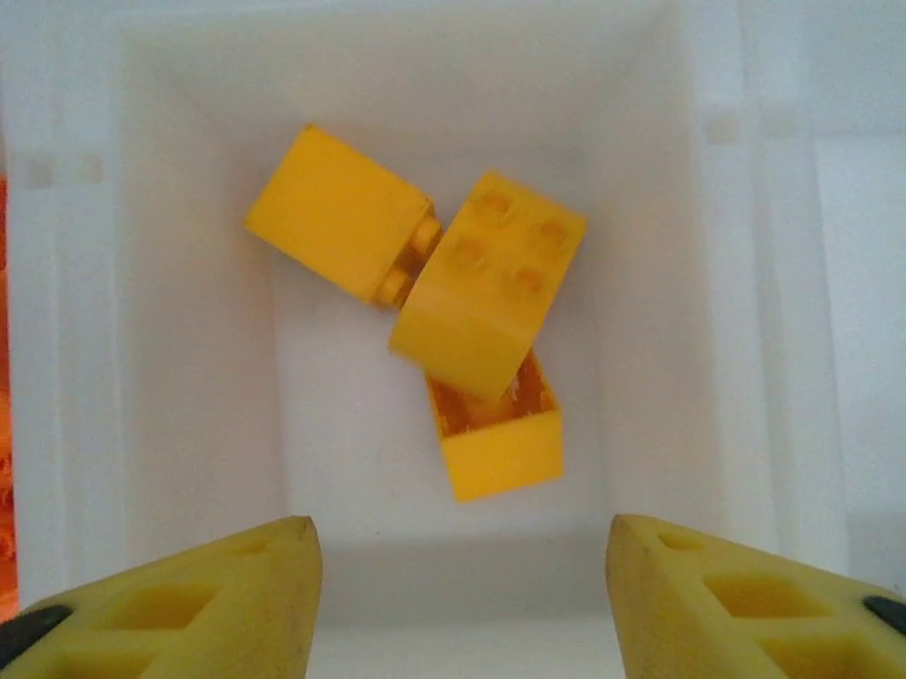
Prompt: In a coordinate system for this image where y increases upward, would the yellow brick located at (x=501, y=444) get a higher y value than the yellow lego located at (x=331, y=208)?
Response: No.

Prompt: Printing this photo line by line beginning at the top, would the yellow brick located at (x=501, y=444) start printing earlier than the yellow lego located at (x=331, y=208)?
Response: No.

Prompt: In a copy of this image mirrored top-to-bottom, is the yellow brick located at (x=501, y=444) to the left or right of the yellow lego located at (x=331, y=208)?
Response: Right.

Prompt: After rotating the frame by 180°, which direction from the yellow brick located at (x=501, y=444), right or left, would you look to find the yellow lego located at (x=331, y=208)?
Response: Right.

